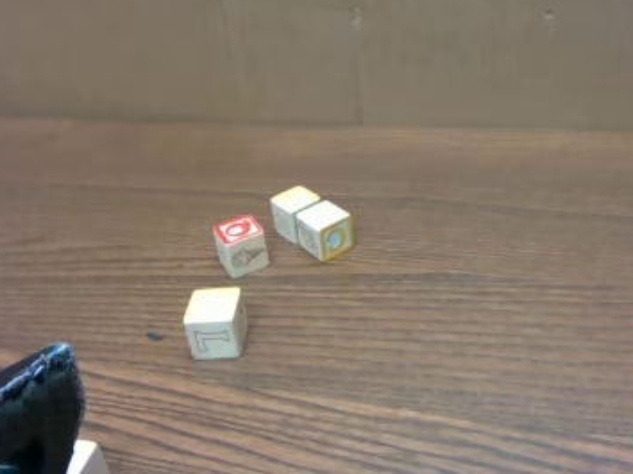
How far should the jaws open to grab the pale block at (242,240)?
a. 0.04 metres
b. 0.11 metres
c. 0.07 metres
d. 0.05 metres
a
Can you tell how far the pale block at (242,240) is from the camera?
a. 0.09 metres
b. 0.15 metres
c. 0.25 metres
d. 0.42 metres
d
